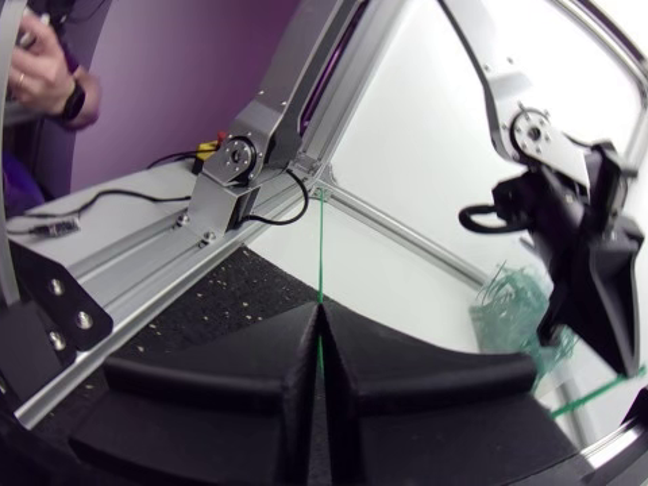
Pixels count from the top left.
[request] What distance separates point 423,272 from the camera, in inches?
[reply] Looks like 25.1 in.
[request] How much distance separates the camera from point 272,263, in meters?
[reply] Roughly 0.392 m.
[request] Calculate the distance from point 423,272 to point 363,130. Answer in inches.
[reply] Best guess: 13.7 in.
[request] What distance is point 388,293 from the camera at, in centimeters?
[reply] It's roughly 49.1 cm from the lens.
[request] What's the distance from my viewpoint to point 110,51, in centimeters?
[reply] About 81.7 cm from the camera.
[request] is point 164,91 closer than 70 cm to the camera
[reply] no
